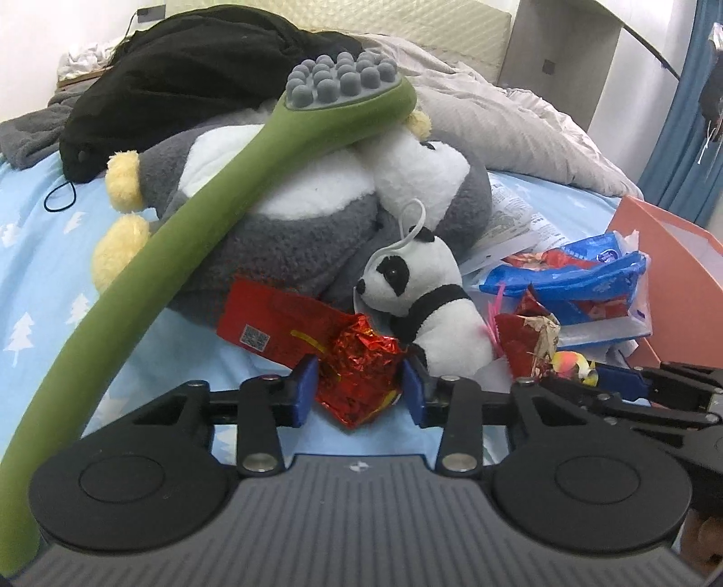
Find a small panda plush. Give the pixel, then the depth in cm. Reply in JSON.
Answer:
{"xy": [429, 307], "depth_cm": 19.1}

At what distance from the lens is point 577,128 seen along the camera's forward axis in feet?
2.90

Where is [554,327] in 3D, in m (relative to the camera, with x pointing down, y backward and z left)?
(0.026, -0.178, -0.115)

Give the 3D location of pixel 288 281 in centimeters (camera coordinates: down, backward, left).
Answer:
(-0.2, -17.7, 3.9)

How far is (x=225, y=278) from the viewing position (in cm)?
15.7

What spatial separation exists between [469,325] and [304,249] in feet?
0.33

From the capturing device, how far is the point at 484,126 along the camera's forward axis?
0.47 metres

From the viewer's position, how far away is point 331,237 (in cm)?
19.2

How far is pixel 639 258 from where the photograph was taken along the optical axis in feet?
0.60

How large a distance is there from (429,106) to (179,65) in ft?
1.15

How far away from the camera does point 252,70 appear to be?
0.35m

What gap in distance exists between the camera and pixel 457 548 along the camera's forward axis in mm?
38

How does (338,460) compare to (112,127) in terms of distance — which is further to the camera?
(112,127)

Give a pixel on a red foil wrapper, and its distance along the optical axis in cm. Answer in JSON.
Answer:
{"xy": [353, 361], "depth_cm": 15.1}

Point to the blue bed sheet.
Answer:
(41,253)

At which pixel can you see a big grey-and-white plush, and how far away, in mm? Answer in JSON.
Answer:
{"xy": [289, 217], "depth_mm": 178}

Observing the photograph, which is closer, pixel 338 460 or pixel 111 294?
pixel 338 460

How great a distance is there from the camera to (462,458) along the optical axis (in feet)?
0.20

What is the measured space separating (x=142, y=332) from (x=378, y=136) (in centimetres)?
19.4

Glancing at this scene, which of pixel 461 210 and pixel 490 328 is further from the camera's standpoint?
pixel 461 210

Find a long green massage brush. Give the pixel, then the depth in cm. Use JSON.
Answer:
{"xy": [190, 217], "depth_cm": 14.2}

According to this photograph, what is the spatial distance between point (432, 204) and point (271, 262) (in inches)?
4.89
